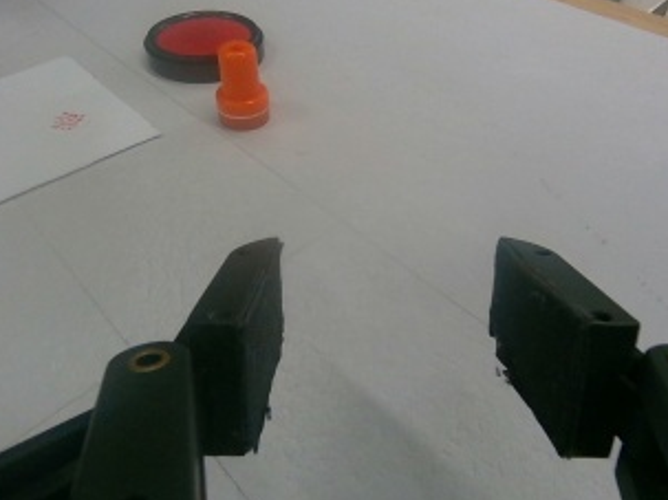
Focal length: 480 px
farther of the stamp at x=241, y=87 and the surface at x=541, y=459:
stamp at x=241, y=87
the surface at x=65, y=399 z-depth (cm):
14.6
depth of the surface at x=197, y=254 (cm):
18.6
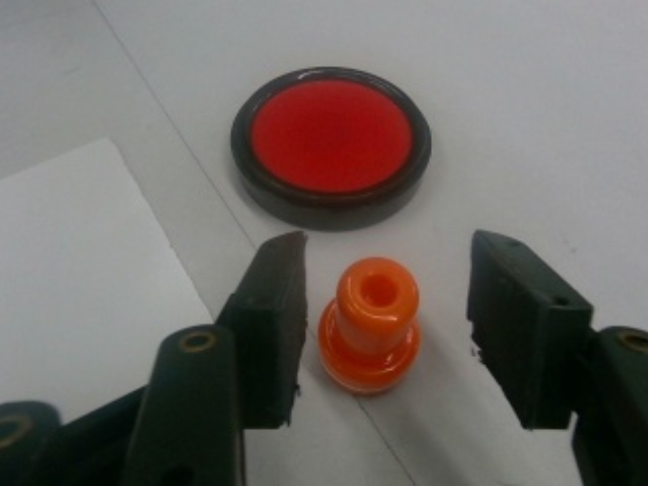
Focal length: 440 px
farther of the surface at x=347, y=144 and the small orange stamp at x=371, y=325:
surface at x=347, y=144
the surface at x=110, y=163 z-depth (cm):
16.0
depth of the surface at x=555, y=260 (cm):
13.8
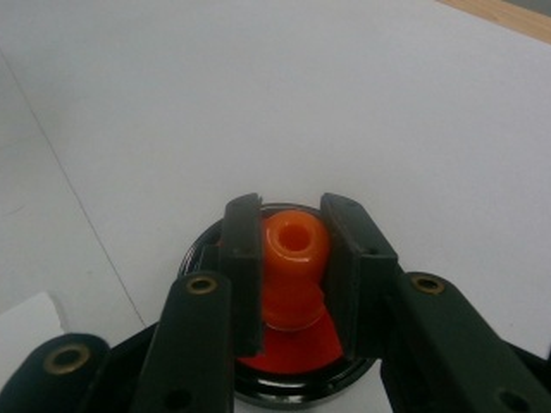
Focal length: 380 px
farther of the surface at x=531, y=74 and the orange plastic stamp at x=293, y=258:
surface at x=531, y=74
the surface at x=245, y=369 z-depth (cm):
10.2
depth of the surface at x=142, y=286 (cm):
13.2
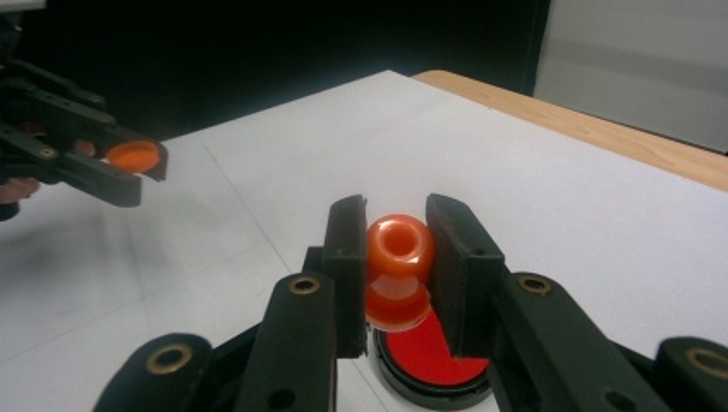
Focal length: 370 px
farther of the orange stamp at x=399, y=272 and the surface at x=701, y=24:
surface at x=701, y=24
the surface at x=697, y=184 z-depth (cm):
29.1
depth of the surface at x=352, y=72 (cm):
74.9
